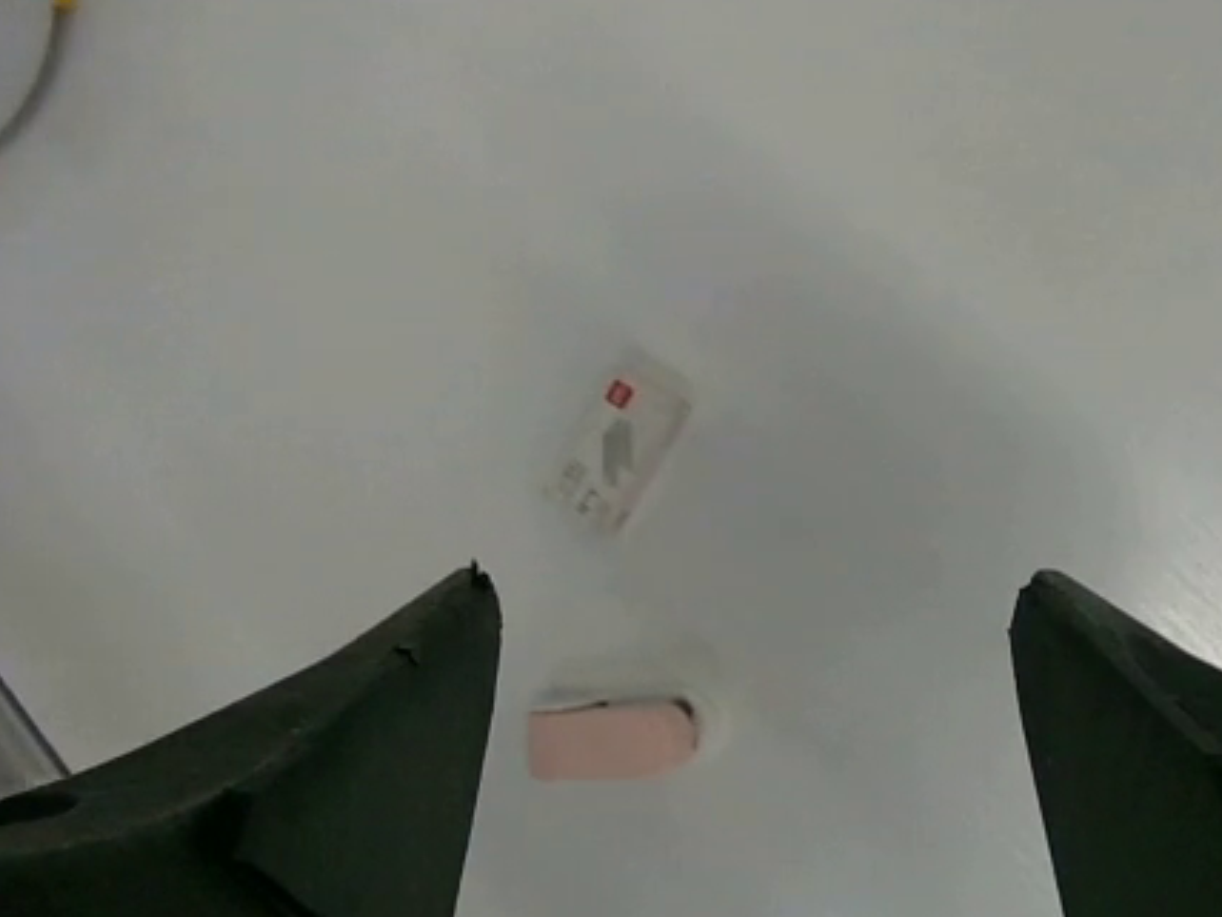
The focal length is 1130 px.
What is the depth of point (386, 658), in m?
0.109
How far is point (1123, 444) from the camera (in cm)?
37.0
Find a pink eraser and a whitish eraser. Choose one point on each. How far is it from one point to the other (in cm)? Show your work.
Pink eraser: at (612, 738), depth ≈ 36.8 cm
Whitish eraser: at (620, 441), depth ≈ 40.0 cm
Offset across the image ≈ 9.7 cm
Depth offset = 40.0 − 36.8 = 3.2 cm
Total distance = √(offset across the image² + depth offset²) = √(9.7² + 3.2²) = 10.2 cm
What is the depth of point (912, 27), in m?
0.402
